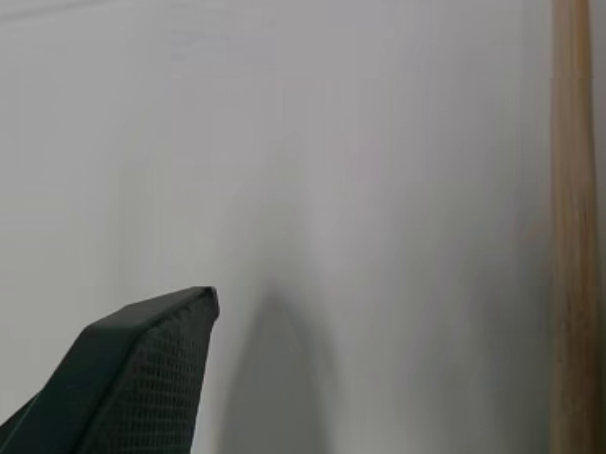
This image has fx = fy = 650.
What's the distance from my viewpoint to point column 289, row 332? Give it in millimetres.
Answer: ~114 millimetres
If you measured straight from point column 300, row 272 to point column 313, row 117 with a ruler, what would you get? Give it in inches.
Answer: ~1.4 inches
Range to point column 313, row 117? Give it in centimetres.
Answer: ~13.4 centimetres
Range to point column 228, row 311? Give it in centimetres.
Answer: ~11.9 centimetres
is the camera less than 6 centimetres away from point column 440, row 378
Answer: no
